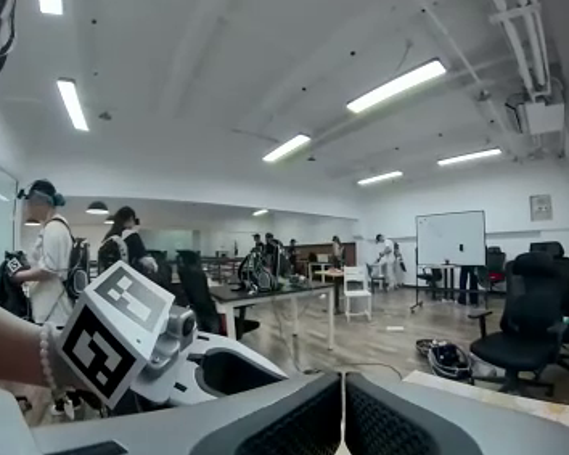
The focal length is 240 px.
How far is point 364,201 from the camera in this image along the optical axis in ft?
20.522

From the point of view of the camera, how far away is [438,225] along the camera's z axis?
138.57 inches

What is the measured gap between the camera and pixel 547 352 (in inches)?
29.76

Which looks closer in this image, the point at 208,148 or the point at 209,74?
the point at 209,74

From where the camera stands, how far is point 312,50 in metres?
2.807

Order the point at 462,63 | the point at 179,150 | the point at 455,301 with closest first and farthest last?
the point at 462,63 → the point at 455,301 → the point at 179,150

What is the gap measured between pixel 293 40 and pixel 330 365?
3748 mm

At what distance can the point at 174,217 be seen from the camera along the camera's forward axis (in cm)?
567.9

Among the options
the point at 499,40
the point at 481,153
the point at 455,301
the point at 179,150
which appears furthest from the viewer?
the point at 179,150

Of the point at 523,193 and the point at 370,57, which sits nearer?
the point at 370,57

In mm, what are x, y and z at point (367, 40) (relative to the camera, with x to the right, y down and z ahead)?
(860, -2303, 2473)

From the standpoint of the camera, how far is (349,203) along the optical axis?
6.136 meters

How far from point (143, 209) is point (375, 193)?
5.599 meters

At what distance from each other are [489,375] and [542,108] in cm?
313.7

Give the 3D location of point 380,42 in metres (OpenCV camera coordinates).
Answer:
(1.014, -2.295, 2.441)

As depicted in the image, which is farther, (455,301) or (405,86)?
(455,301)

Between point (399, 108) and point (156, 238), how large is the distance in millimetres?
5602

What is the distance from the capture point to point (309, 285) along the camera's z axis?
97.40 inches

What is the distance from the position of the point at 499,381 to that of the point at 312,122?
4652 millimetres

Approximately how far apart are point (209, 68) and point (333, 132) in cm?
234.9

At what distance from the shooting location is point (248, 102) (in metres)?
4.000

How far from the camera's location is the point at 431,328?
2705 mm

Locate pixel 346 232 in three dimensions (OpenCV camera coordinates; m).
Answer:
(1.545, 0.112, 5.996)
